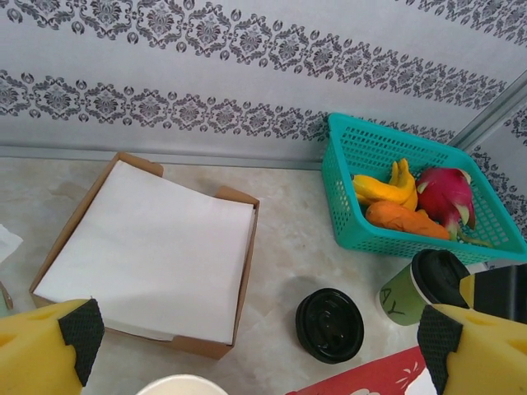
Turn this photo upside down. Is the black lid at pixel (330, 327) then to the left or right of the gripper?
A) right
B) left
B)
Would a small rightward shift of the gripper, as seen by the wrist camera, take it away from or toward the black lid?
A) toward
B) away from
A)
